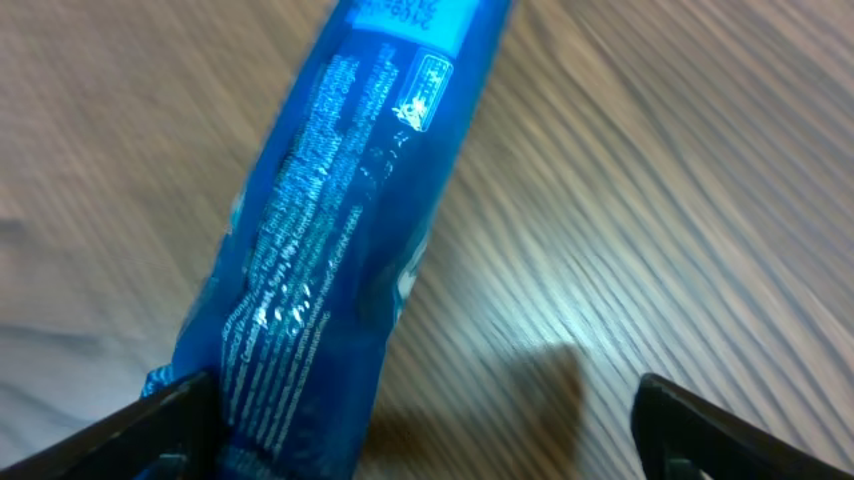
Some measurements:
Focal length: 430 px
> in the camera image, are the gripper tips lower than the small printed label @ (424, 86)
yes
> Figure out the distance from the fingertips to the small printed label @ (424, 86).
0.068 m
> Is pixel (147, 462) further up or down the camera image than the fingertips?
down
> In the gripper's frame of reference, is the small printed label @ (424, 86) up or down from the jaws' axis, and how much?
0.062 m up
